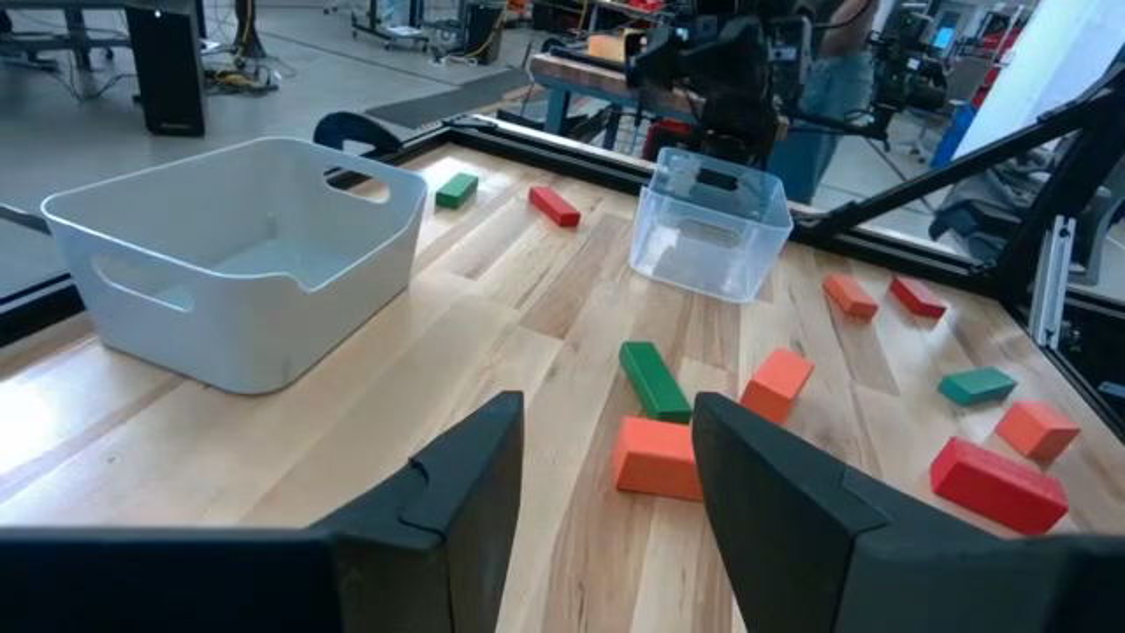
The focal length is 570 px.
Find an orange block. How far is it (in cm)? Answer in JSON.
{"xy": [654, 456], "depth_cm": 29.9}
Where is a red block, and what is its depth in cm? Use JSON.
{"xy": [994, 486], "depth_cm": 34.3}
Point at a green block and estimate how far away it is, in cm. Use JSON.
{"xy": [661, 398], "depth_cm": 36.4}
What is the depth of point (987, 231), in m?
2.477
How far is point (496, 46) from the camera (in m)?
4.475
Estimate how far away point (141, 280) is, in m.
0.295
